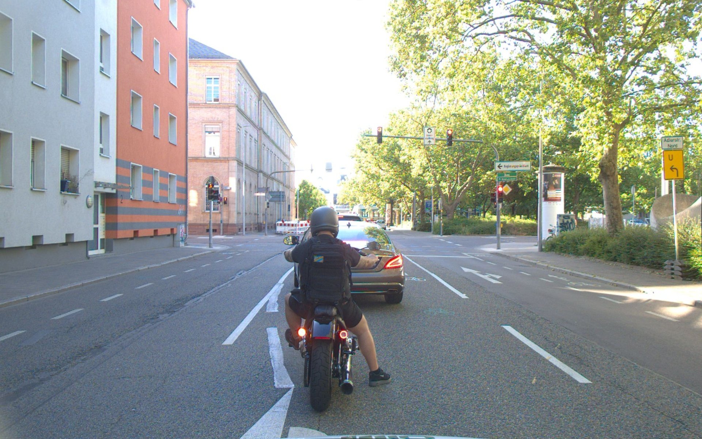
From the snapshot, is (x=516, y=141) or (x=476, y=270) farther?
(x=516, y=141)

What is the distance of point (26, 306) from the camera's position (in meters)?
10.7

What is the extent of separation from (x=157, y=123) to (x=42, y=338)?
2037 centimetres

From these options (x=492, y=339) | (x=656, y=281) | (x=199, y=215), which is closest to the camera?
(x=492, y=339)

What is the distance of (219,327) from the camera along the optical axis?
8319mm

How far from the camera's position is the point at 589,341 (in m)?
7.60

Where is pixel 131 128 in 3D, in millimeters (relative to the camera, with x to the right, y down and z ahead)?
(-8872, -3251, 23194)

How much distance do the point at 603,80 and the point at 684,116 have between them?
509 cm

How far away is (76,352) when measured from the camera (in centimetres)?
702

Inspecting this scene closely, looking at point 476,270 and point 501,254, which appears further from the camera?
point 501,254

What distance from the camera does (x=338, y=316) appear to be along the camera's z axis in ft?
15.5

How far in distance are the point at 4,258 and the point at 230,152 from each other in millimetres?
33757

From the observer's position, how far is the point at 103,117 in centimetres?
2121

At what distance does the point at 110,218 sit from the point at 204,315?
46.6 feet

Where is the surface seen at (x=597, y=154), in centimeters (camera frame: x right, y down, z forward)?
(887, -216, 2172)

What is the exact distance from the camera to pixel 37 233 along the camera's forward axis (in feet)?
52.6

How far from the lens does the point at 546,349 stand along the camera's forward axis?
698 cm

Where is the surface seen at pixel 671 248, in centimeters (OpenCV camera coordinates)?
(836, 84, 1567)

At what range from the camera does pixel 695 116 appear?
2322 cm

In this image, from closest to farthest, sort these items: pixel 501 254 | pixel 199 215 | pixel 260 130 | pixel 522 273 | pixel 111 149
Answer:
1. pixel 522 273
2. pixel 111 149
3. pixel 501 254
4. pixel 199 215
5. pixel 260 130

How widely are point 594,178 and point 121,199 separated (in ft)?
62.4

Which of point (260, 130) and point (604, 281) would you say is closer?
point (604, 281)

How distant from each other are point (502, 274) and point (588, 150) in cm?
822
